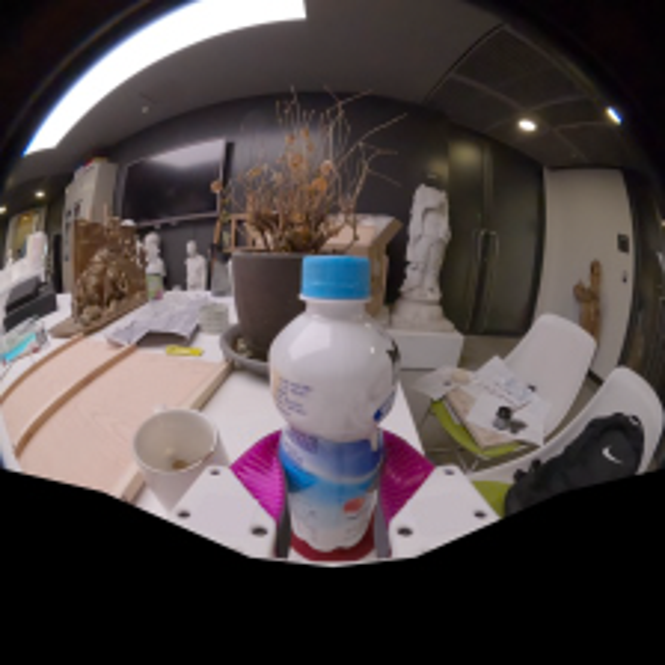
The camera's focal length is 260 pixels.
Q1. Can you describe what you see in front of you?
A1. I'm holding a white bottle with a blue cap near a cluttered white table, with a potted dried plant, a cup, several statues and some white chairs around the room.

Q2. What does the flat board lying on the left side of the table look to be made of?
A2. It looks like it's made of light-coloured wood.

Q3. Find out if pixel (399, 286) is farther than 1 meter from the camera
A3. Yep

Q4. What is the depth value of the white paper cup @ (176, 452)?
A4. 0.21 meters

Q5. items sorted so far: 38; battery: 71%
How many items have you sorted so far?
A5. 38 items so far.

